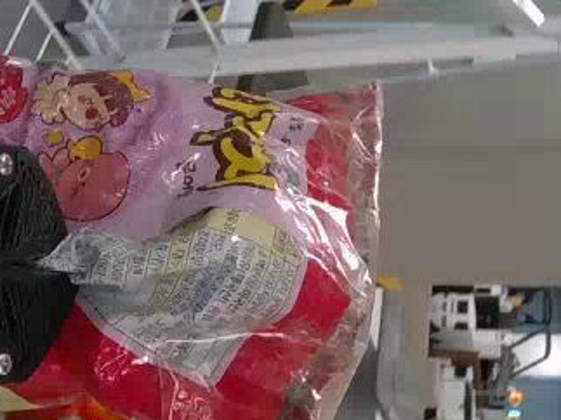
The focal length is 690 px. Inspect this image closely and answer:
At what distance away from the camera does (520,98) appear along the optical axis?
6.092 ft

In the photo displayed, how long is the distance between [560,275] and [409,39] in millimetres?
2015

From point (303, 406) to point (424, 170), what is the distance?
1.829 metres

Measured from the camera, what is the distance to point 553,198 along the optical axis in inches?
75.94

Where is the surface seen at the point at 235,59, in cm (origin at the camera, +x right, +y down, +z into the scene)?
(-3.0, -10.1, 47.2)

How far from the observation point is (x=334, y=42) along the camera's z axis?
453mm

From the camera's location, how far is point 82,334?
0.572 feet

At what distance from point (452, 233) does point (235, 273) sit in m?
2.062

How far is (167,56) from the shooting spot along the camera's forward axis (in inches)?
19.24

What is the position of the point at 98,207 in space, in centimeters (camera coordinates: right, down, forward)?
(-5.0, 0.0, 19.1)

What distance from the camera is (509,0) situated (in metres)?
0.393

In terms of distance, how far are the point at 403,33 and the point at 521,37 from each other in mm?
72

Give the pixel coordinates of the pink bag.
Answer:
(244, 283)

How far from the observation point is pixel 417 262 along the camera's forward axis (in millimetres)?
2337

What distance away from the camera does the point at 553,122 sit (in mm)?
1795
